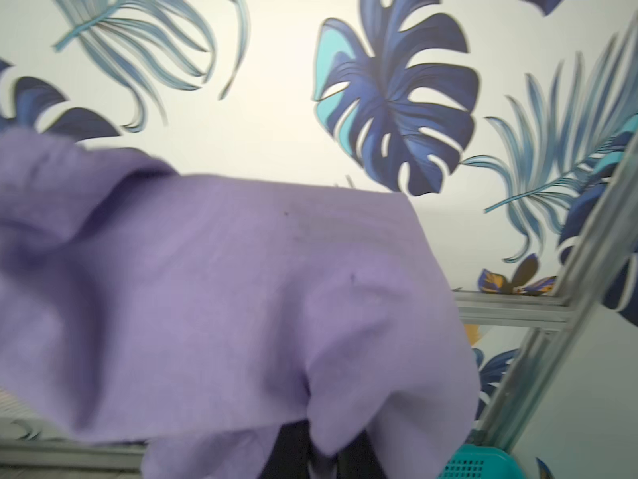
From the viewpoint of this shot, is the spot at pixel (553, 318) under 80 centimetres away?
Yes

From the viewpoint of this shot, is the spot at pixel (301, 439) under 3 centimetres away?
No

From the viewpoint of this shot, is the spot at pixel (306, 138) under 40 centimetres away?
Yes

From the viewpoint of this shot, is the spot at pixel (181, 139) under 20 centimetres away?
No

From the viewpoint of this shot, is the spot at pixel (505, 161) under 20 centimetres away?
No

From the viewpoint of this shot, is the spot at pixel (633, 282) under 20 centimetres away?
No

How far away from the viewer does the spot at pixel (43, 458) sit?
54.1 centimetres

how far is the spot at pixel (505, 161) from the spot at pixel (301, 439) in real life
37.1 centimetres

